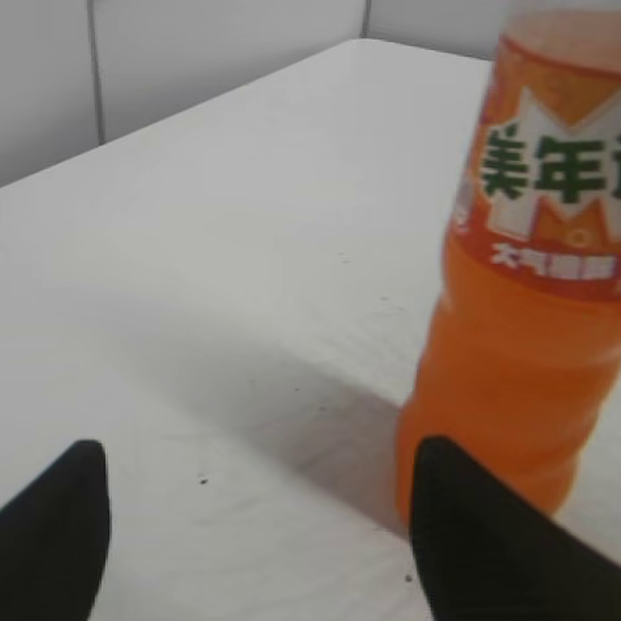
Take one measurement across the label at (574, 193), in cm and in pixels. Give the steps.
True size ≈ 5.0 cm
Edge pixels: (548, 291), (607, 72)
Size in pixels = √((607 - 548)² + (291 - 72)²) = 227 px
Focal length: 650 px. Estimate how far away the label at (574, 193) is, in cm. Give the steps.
Distance = focal length × true size / size in pixels = 650 × 5.0 / 227 = 14.3 cm
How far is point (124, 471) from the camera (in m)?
0.24
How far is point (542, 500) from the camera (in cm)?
20.3
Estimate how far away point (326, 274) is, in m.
0.35
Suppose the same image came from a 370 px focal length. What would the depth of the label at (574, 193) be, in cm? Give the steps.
Distance = focal length × true size / size in pixels = 370 × 5.0 / 227 = 8.1 cm
